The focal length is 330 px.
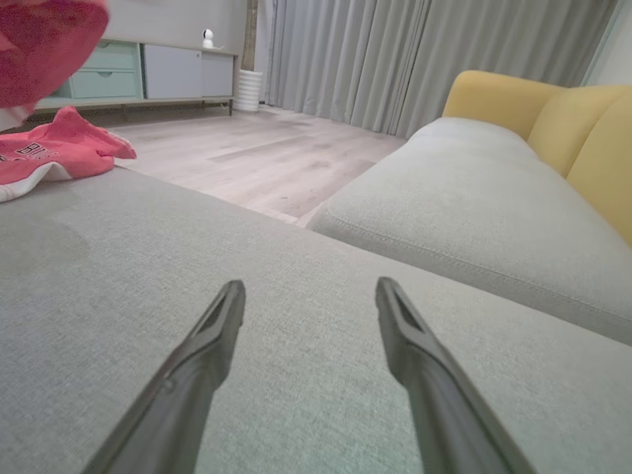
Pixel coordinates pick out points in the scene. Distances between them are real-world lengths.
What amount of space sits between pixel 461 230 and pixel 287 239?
0.291 m

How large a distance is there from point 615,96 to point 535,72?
211.7 cm

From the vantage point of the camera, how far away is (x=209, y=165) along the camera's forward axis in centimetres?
168.0

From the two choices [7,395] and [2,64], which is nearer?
[7,395]

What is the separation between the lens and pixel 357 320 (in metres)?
0.218

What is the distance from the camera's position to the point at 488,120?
2370mm

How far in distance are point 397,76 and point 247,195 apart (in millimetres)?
2623

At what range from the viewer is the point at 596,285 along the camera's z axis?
419 mm

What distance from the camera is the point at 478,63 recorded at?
9.955ft

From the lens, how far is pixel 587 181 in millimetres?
1030

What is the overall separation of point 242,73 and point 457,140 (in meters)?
2.453

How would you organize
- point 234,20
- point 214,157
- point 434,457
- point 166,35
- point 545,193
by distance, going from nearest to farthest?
1. point 434,457
2. point 545,193
3. point 214,157
4. point 166,35
5. point 234,20

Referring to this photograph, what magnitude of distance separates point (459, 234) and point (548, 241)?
0.442 feet

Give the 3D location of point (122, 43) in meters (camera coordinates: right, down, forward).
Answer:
(-1.112, -1.116, 1.880)

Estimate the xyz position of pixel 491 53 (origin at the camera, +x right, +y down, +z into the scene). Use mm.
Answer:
(1538, -1607, 2975)

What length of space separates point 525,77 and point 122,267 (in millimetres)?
3620

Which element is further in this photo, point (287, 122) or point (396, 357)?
point (287, 122)

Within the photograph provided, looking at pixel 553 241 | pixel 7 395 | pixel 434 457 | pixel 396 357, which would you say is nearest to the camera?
pixel 434 457

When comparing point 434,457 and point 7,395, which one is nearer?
point 434,457

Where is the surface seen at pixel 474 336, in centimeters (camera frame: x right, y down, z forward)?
(11.4, 7.2, 23.0)

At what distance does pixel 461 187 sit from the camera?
628mm

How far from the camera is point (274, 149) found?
2.168 meters

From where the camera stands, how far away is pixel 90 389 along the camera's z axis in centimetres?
14.2
